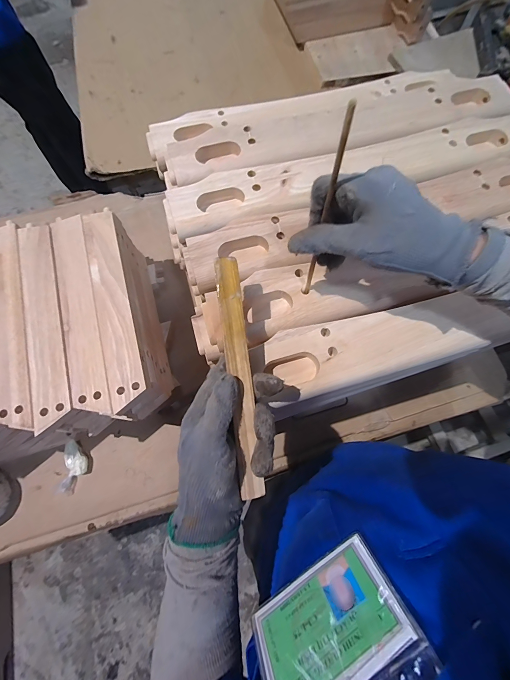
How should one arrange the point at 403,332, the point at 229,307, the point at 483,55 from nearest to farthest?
the point at 229,307 → the point at 403,332 → the point at 483,55

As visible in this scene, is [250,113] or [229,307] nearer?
[229,307]

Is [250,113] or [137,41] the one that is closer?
[250,113]

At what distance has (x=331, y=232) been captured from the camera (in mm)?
239

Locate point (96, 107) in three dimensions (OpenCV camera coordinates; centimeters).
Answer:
(-38.0, -55.6, 72.0)

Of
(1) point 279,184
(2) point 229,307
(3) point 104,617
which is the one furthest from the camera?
(3) point 104,617

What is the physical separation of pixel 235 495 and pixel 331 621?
0.101m

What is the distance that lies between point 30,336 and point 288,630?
16.04 inches

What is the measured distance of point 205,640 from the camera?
25.1cm

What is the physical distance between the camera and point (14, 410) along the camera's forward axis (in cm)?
35.2

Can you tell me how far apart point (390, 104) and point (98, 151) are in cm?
61.2

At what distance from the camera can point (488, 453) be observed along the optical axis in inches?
39.41

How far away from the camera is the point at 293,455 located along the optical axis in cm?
51.0

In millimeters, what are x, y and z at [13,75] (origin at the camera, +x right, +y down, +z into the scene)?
(-738, -808, 920)

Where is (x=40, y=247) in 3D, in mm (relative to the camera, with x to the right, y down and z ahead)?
(-300, -129, 420)

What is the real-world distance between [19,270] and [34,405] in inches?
7.42

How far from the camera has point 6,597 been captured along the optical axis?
1062mm

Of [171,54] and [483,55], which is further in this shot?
[171,54]

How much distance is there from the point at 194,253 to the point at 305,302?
138 mm

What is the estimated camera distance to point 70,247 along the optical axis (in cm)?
41.8

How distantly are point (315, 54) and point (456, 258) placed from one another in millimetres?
871

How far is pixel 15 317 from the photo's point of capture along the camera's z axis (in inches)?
15.24

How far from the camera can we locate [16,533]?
0.471 meters
